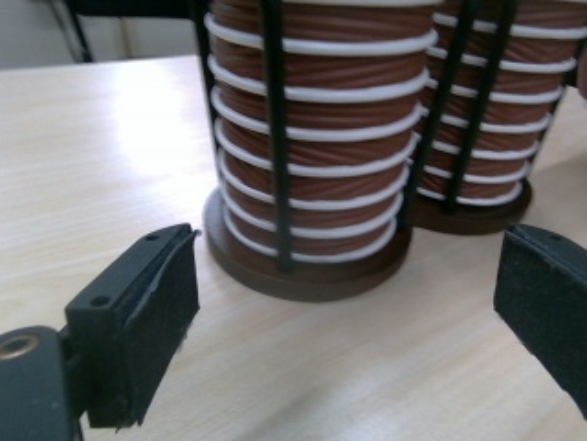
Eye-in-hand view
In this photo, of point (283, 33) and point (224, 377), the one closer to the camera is point (283, 33).
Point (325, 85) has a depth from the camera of 128 millimeters.
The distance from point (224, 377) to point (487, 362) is 100 millimeters.
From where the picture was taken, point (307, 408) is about 134 millimeters away.
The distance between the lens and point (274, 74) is 121 millimeters.
